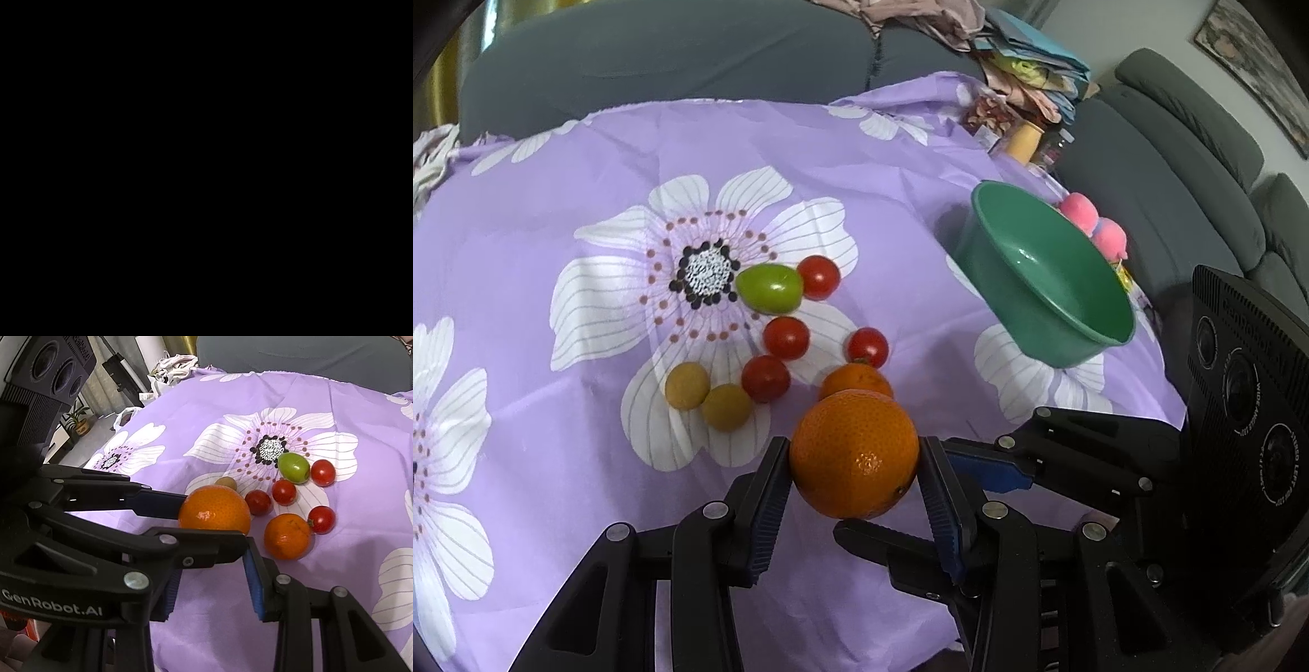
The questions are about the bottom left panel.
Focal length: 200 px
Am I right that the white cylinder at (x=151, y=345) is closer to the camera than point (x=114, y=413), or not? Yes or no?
Yes.

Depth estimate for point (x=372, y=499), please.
15.3 centimeters.

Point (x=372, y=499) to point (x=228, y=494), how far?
17.0 centimeters.

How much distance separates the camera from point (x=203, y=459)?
25.4 centimeters.

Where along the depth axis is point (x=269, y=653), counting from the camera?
10.4 centimeters.

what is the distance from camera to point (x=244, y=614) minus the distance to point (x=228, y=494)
2.5 centimeters.

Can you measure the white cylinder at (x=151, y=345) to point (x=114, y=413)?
124.5 centimeters.

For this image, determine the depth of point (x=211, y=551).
8.1 centimeters.

